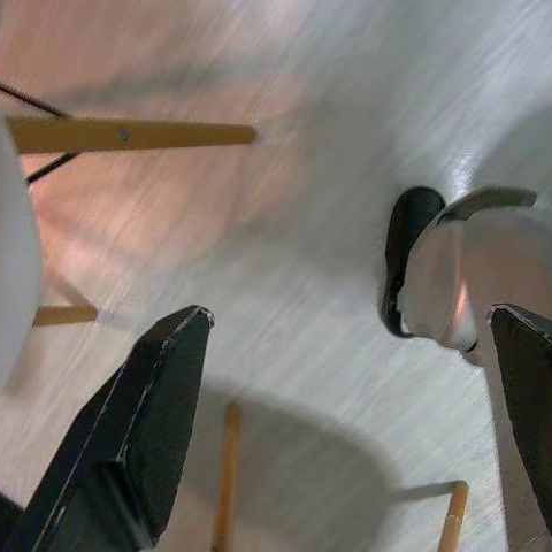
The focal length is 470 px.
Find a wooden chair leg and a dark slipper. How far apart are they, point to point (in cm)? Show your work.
Wooden chair leg: pixel (75, 138), depth ≈ 35.0 cm
Dark slipper: pixel (416, 207), depth ≈ 57.5 cm
Difference in the image plane ≈ 30.4 cm
Depth difference = 57.5 - 35.0 = 22.5 cm
Straight-line distance = sqrt(difference in the image plane^2 + depth difference^2) = sqrt(30.4^2 + 22.5^2) = 37.8 cm
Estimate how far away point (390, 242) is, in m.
0.598
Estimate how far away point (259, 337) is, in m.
0.671
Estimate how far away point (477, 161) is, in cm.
57.9
